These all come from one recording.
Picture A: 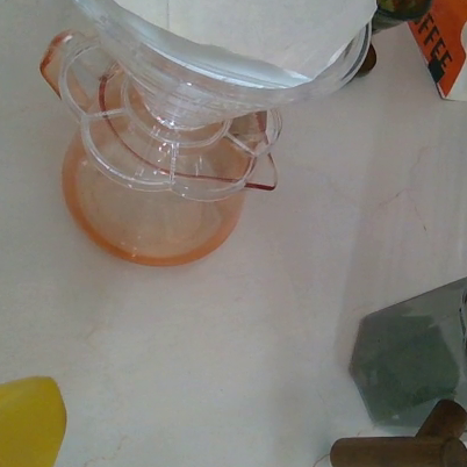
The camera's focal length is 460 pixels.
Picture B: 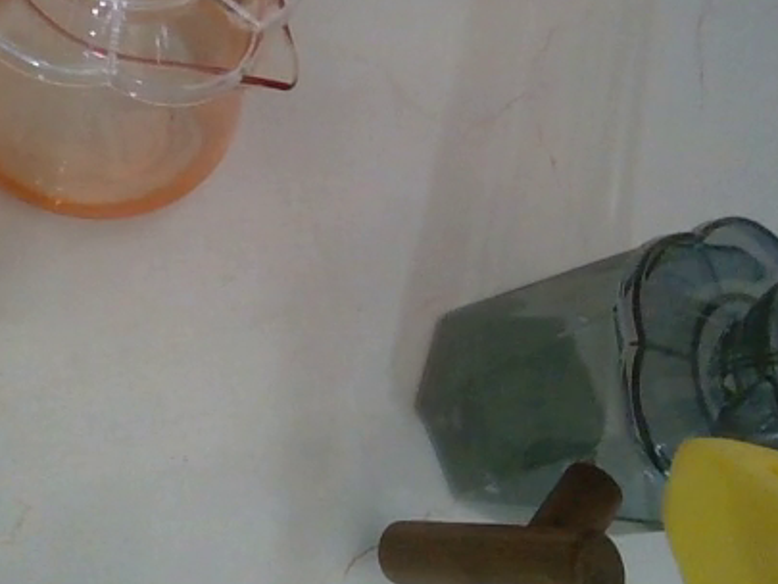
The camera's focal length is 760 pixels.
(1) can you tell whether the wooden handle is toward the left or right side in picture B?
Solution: Right.
